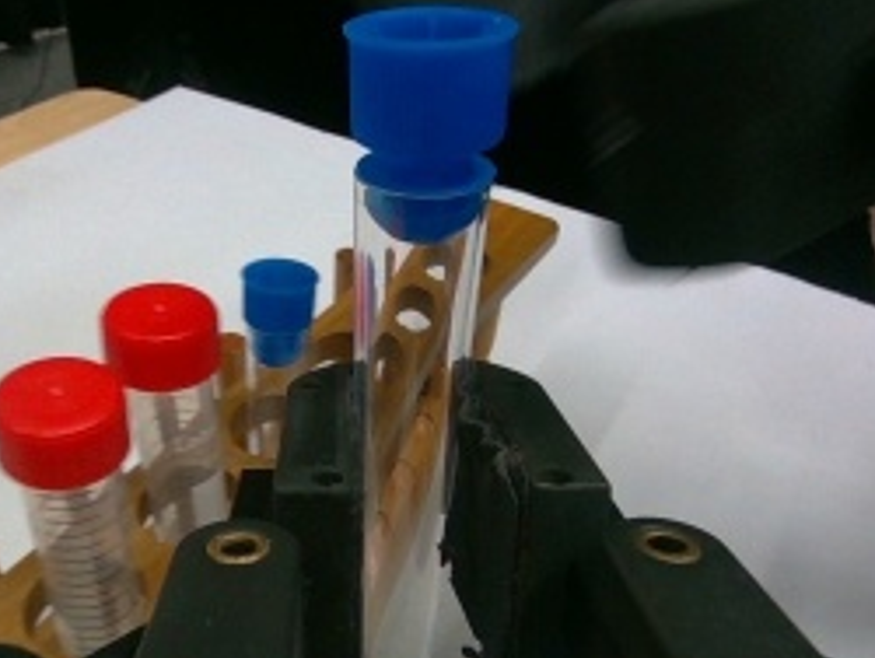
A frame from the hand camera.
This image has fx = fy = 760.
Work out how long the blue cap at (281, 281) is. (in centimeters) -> 2.3 cm.
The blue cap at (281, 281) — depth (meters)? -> 0.159 m.
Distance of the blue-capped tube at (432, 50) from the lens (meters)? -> 0.056 m.
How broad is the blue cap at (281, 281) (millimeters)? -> 14 mm.
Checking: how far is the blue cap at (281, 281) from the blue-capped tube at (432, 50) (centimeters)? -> 10.4 cm.
